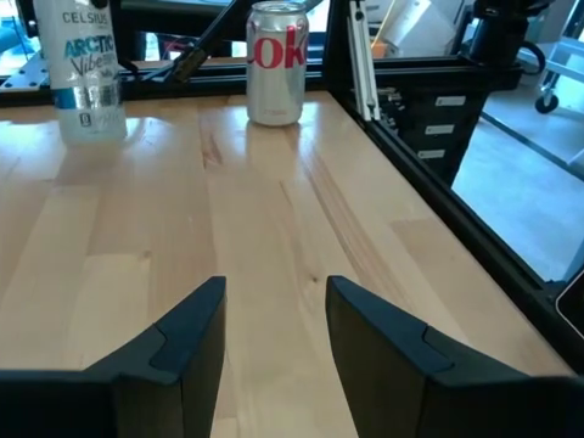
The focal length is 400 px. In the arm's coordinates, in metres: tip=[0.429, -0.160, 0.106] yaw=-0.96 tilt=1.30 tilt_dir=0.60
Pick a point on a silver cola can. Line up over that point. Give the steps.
Silver cola can: pixel (279, 61)
Going straight down, the gripper lands: below the picture
Offset right in the picture ~ 0.032 m
Offset up in the picture ~ 0.347 m
Picture right, in the arm's axes = (cos(yaw), sin(yaw)) = (cos(-0.96), sin(-0.96)) = (0.574, -0.819)
Picture up, in the arm's axes = (-sin(yaw), cos(yaw)) = (0.819, 0.574)
Move = offset right * picture right + offset up * picture up = 0.032 * (0.574, -0.819) + 0.347 * (0.819, 0.574) = (0.303, 0.173) m
Target = tip + move = (0.429, -0.160) + (0.303, 0.173) = (0.732, 0.013) m
Length of the move = sqrt(0.303**2 + 0.173**2) = 0.349 m
Lined up before the move (within 0.02 m)? 0.349 >= 0.02, so no
